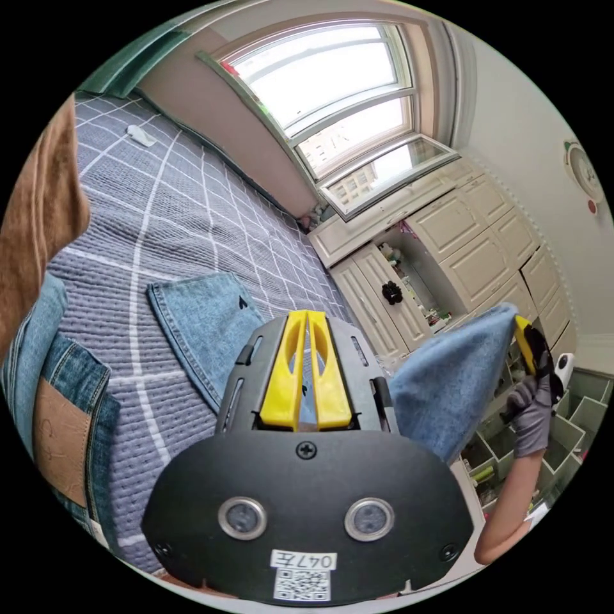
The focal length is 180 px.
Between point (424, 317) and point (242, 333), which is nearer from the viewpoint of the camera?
point (242, 333)

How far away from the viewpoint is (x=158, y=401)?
329mm

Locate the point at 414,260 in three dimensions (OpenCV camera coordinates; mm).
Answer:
(2337, -1144, 3539)

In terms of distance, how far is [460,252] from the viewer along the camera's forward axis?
251.4 centimetres

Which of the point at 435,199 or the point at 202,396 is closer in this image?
the point at 202,396

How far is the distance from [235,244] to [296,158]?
246.8cm

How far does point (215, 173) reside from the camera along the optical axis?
1467mm

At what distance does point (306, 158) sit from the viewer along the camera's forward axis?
277.7 centimetres

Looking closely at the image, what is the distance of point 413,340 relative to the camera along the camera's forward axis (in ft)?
9.31

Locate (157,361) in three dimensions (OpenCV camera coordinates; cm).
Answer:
(-42.8, 13.7, 38.3)

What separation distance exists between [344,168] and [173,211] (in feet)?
13.46

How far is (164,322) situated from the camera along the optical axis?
457 millimetres

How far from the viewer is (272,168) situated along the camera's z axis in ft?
7.99

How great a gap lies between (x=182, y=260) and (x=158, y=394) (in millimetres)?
558

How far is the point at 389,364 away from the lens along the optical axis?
2808mm

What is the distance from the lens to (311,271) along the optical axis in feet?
9.19

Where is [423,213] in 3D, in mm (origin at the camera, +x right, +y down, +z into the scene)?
(2190, -1911, 2779)

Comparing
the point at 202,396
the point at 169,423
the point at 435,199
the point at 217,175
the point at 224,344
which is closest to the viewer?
the point at 169,423

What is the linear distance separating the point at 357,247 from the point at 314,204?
150.2 centimetres

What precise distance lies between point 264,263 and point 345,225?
2.65 meters

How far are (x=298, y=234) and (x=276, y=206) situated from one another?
2.377 ft

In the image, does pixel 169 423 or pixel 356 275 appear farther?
pixel 356 275

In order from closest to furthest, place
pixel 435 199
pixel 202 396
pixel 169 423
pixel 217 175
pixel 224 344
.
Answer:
pixel 169 423
pixel 202 396
pixel 224 344
pixel 217 175
pixel 435 199
